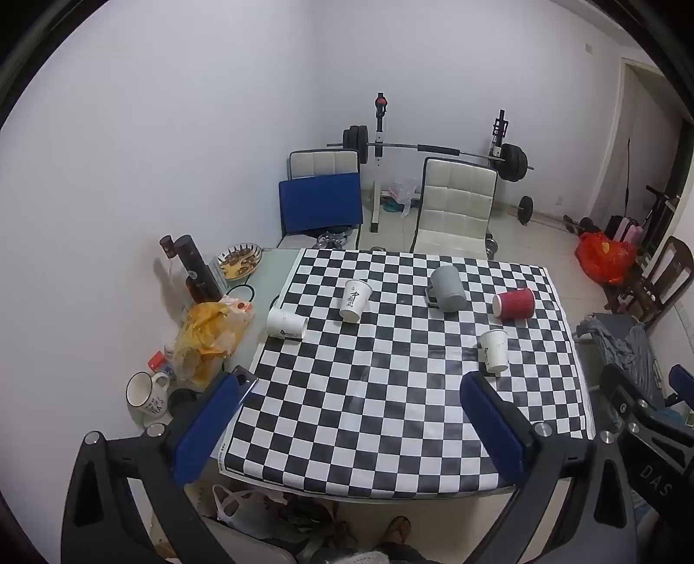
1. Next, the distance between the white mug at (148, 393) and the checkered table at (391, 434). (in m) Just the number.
0.558
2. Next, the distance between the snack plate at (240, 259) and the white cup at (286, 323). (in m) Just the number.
0.363
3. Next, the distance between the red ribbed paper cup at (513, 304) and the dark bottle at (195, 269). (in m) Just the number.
0.800
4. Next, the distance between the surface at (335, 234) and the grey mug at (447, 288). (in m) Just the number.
0.874
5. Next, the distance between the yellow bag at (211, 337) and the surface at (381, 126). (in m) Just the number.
1.927
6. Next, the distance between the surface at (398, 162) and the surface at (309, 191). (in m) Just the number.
1.189
